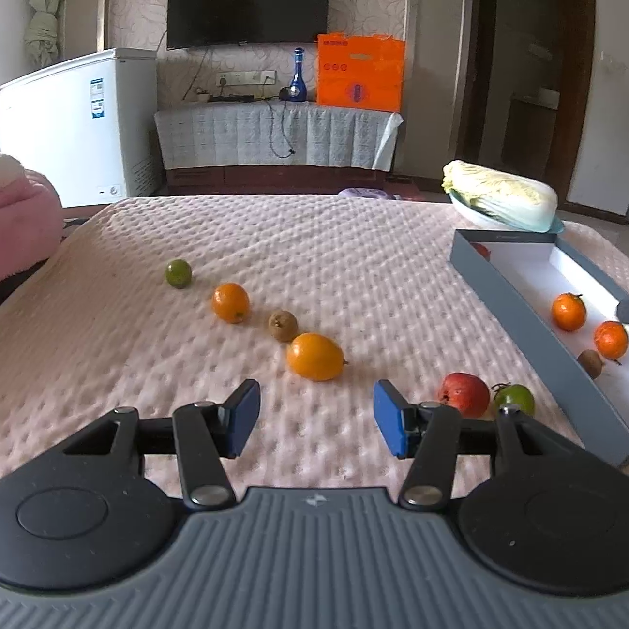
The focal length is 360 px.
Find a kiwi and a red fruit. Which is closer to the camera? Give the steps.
Kiwi: pixel (283, 324), depth ≈ 27.4 cm
Red fruit: pixel (464, 393), depth ≈ 21.1 cm
Compare the depths: 21.1 < 27.4
Closer to the camera: red fruit
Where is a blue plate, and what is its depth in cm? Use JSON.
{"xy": [473, 214], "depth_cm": 47.1}
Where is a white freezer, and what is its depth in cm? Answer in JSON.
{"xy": [77, 121], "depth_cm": 127.1}
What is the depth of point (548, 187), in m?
0.457
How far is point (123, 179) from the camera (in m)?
1.488
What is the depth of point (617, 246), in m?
1.875
